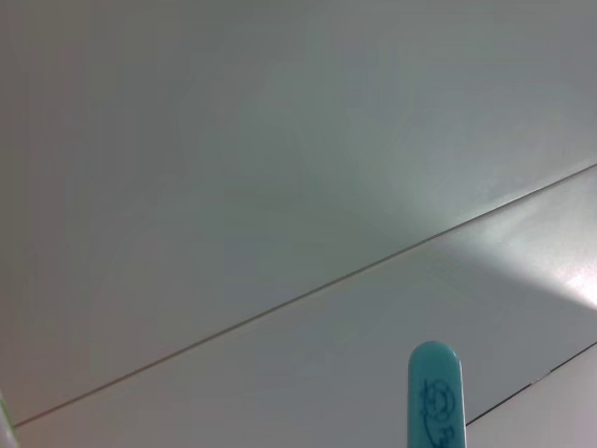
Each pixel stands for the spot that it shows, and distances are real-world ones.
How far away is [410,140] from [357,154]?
52mm

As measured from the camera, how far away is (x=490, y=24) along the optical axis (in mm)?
494

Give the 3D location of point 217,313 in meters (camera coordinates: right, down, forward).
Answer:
(-0.066, 0.074, 0.523)

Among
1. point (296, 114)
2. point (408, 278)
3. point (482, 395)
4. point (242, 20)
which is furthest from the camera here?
point (482, 395)

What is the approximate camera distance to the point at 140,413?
536mm

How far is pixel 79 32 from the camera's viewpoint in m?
0.344

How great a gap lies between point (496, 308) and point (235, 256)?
0.379 m

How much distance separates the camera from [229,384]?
58.3 cm

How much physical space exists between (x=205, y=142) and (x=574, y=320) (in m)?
0.662

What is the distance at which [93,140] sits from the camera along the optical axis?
1.251 ft

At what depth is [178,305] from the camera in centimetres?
49.4

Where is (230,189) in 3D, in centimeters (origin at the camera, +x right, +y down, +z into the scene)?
(-4.9, -2.5, 45.7)

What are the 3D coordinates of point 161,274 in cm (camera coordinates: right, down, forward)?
(-10.1, 3.7, 46.7)

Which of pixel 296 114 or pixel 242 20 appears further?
pixel 296 114

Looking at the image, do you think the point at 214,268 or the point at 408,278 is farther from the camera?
the point at 408,278

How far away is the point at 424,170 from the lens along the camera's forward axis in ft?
1.819

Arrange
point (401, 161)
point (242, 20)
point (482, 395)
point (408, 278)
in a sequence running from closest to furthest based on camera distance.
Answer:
point (242, 20) < point (401, 161) < point (408, 278) < point (482, 395)

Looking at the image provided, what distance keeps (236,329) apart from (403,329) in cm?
21.2

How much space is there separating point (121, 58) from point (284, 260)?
22.7cm

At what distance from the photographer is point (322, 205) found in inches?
20.28

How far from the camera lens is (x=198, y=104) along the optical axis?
0.406m

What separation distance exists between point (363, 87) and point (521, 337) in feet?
1.615

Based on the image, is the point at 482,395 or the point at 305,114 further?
the point at 482,395
